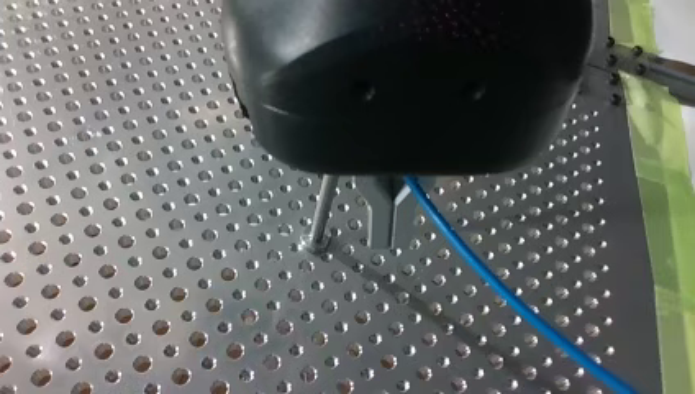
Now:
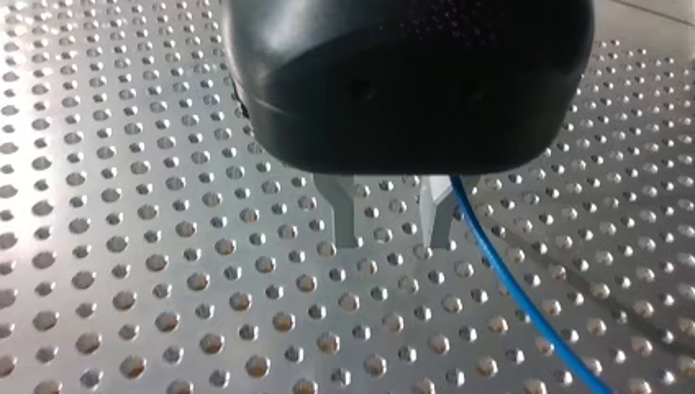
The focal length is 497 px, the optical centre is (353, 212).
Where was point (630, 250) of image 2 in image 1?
[459, 271]
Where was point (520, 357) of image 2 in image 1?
[371, 375]
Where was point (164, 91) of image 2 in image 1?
[51, 162]
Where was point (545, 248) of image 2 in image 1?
[393, 279]
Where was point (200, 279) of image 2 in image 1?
[106, 349]
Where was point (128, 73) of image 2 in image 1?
[13, 146]
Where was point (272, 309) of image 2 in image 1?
[171, 367]
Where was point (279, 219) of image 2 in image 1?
[171, 282]
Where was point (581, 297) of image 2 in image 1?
[419, 318]
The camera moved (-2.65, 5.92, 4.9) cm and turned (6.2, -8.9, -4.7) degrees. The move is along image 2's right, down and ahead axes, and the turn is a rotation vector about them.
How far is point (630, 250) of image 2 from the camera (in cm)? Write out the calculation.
In image 1: (459, 271)
Lens distortion: small
Corrected for the turn = (459, 271) rotated by (-6.2, 8.9, 4.7) degrees = (538, 343)
Shift in y = 343 − 250 = 93 px
Pixels from centre = 343 − 212 = 131 px
Depth = (focal length × move down − pixels from centre × move ahead) / shift = (497 × 5.92 − 131 × 4.9) / 93 = (2942.24 − 641.9) / 93 = 2300.34 / 93 = 24.7 cm
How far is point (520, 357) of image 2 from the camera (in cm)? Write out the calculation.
In image 1: (371, 375)
Lens distortion: small
Corrected for the turn = (371, 375) rotated by (-6.2, 8.9, 4.7) degrees = (435, 445)
Shift in y = 445 − 357 = 88 px
Pixels from centre = 445 − 212 = 233 px
Depth = (focal length × move down − pixels from centre × move ahead) / shift = (497 × 5.92 − 233 × 4.9) / 88 = (2942.24 − 1141.7) / 88 = 1800.54 / 88 = 20.5 cm
